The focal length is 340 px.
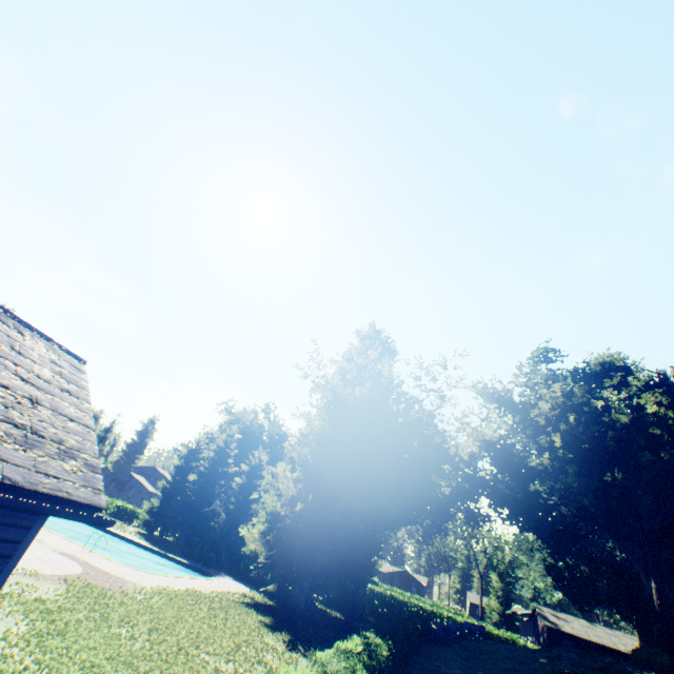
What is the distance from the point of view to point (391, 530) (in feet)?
164

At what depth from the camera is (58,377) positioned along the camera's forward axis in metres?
6.22

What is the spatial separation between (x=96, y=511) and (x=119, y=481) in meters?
93.8

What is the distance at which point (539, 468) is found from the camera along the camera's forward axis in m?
38.4

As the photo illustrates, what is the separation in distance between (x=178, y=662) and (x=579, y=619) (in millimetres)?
67552

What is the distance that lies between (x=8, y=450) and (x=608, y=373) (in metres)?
48.2

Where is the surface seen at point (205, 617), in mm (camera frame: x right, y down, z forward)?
(-5878, 12583, 15109)

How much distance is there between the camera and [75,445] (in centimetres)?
546

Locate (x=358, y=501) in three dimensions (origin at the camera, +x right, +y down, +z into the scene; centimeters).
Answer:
(164, 1250, 2556)

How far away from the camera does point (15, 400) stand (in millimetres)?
4945

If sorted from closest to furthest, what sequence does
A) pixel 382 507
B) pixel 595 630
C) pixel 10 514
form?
1. pixel 10 514
2. pixel 382 507
3. pixel 595 630

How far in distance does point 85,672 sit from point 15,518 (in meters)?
6.77

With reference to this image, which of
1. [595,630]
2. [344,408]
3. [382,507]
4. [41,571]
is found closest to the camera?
[41,571]

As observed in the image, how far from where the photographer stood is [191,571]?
27953 mm

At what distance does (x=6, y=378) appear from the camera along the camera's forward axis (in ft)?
16.6

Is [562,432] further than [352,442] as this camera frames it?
Yes

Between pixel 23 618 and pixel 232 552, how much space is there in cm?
3101

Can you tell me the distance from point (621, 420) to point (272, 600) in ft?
108

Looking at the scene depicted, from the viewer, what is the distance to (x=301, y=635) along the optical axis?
692 inches

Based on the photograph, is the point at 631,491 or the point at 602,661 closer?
the point at 602,661

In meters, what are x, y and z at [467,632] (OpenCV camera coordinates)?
(13.68, 31.06, 35.44)

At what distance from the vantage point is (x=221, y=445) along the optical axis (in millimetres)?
43938

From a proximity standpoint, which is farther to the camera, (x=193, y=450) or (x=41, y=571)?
(x=193, y=450)
